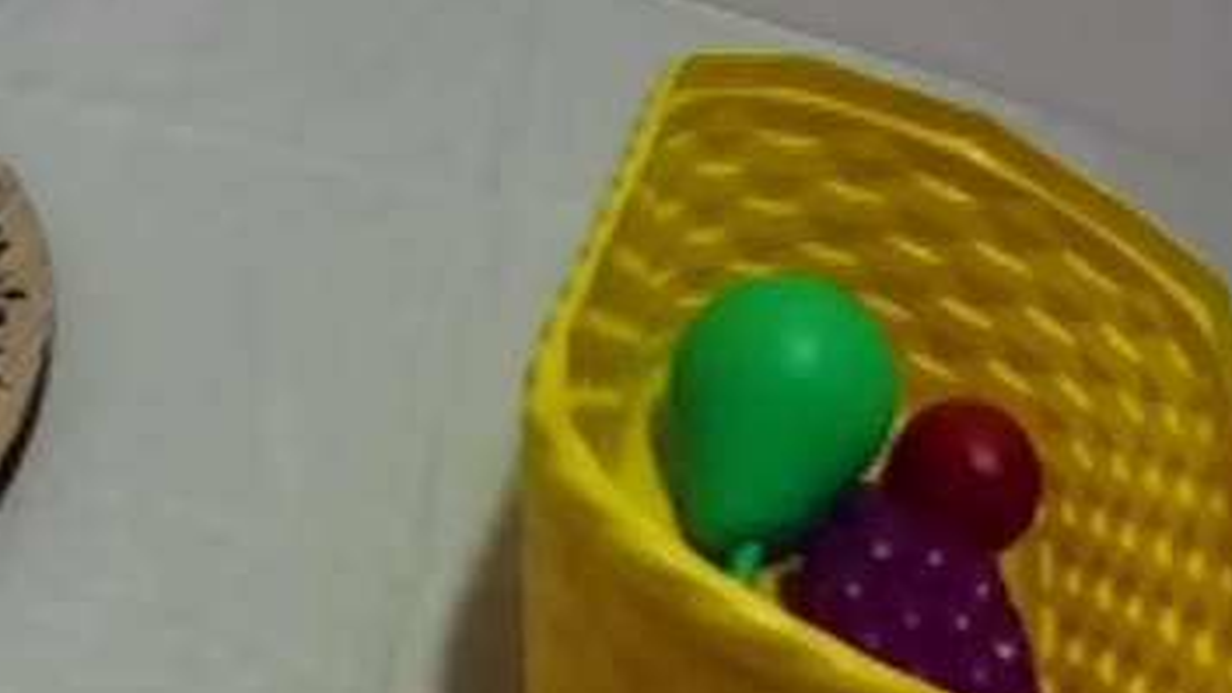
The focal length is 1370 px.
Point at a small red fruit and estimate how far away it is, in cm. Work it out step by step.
Position in the image: (960, 474)
Edge pixels: (907, 428), (1035, 507)
Span in pixels = sqrt((1035 - 907)^2 + (507 - 428)^2) = 150 px
Actual span ≈ 4.3 cm
Depth = focal length * actual span / span in pixels = 1370 * 4.3 / 150 = 39.3 cm
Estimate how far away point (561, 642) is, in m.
0.263
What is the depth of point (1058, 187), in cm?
37.5
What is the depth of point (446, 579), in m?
0.346
